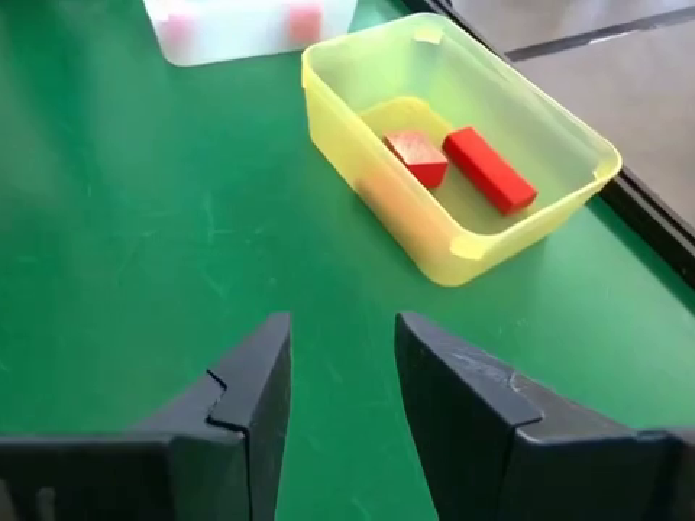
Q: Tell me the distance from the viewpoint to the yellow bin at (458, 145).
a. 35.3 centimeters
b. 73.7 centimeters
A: a
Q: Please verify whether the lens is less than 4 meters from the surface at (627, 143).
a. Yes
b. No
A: a
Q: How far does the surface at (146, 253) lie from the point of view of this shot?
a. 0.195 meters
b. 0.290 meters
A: b
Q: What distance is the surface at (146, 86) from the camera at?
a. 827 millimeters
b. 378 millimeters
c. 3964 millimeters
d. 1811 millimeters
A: b
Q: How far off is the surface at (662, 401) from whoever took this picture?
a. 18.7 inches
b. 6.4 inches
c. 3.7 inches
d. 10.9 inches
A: d
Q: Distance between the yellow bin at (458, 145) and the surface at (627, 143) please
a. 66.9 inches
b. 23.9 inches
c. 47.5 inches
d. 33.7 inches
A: a
